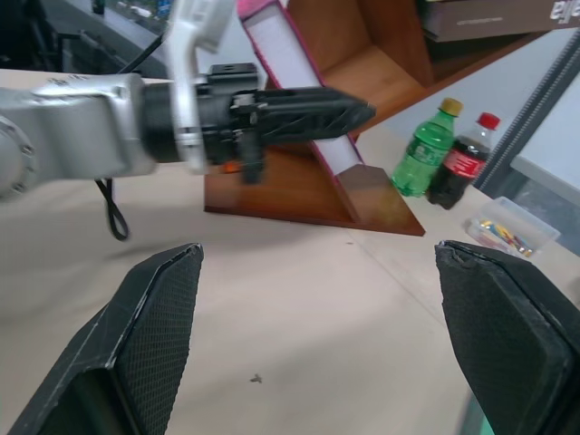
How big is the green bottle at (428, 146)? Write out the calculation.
Actual size ≈ 15.4 cm
Edges: (402, 193), (455, 99)
Size in pixels = sqrt((455 - 402)^2 + (193 - 99)^2) = 108 px
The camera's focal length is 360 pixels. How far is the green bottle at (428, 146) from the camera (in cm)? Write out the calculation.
Distance = focal length * actual size / size in pixels = 360 * 15.4 / 108 = 51.3 cm
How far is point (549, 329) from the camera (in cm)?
6.1
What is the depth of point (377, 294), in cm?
36.4
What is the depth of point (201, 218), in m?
0.37
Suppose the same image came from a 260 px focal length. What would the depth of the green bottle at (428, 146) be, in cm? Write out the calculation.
Distance = focal length * actual size / size in pixels = 260 * 15.4 / 108 = 37.1 cm
